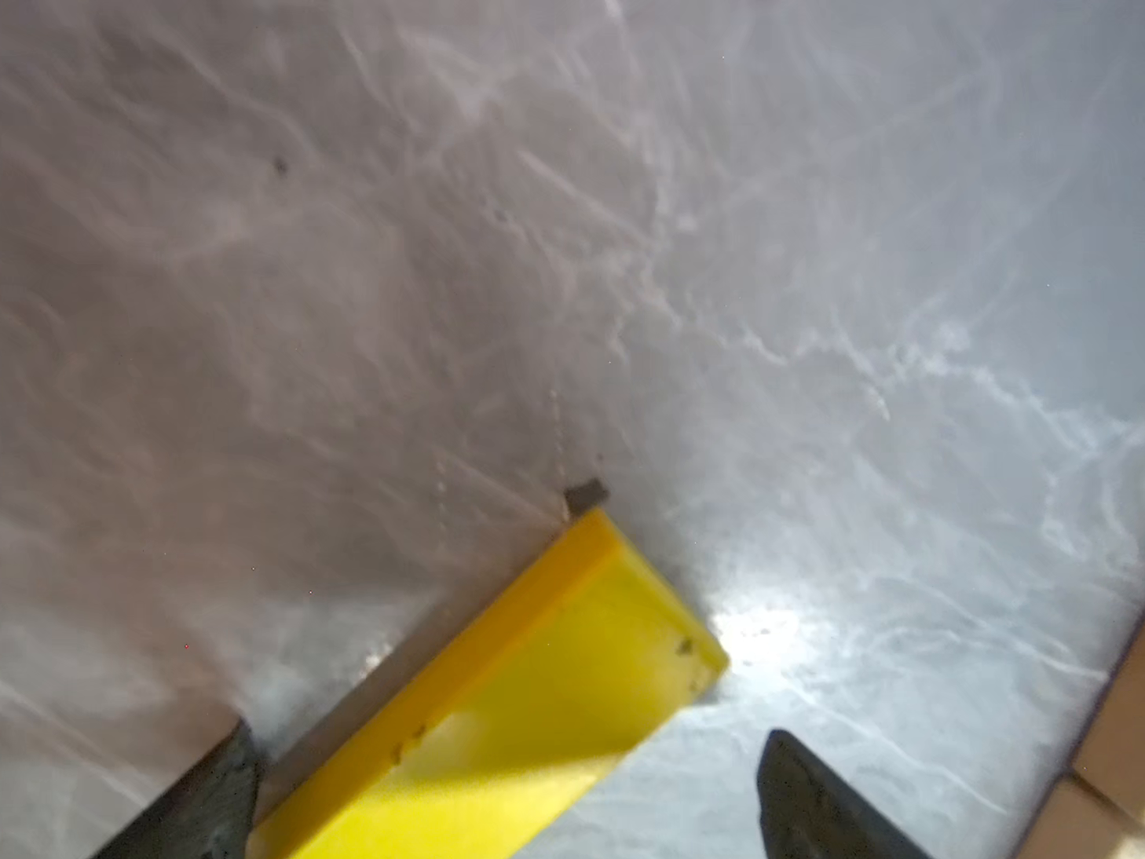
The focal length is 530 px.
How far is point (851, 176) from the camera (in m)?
0.08
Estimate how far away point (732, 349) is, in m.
0.08
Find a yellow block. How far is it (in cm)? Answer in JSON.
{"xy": [579, 662], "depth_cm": 8.1}
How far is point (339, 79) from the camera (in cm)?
6.7
